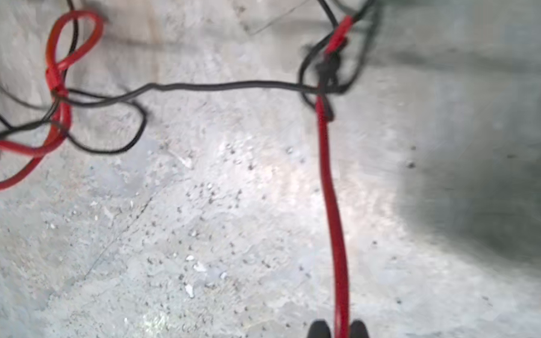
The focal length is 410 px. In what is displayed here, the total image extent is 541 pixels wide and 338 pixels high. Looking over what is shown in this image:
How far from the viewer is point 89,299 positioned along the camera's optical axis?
220 mm

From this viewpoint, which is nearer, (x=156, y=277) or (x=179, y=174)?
(x=179, y=174)

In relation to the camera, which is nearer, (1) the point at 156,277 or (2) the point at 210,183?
(2) the point at 210,183

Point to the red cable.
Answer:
(329, 193)

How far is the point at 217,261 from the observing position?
6.67 inches

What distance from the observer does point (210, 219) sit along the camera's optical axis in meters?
0.165

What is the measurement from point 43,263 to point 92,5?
129 mm

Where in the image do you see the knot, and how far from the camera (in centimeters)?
[329, 61], 11.9 centimeters

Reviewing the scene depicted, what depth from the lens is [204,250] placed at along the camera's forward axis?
171mm

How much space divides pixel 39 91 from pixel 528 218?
19.7 centimetres

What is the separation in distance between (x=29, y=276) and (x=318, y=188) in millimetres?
178

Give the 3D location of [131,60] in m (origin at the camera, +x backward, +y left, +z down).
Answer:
(-0.161, 0.051, -0.040)

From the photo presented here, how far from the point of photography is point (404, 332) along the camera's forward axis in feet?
0.447

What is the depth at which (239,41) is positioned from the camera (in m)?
0.135

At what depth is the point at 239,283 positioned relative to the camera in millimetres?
167

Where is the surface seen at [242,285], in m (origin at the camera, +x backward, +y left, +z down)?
(-0.167, 0.009, 0.041)

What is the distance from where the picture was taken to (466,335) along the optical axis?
12.5 cm

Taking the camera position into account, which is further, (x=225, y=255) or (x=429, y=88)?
(x=225, y=255)

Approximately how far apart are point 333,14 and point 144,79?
0.265 feet
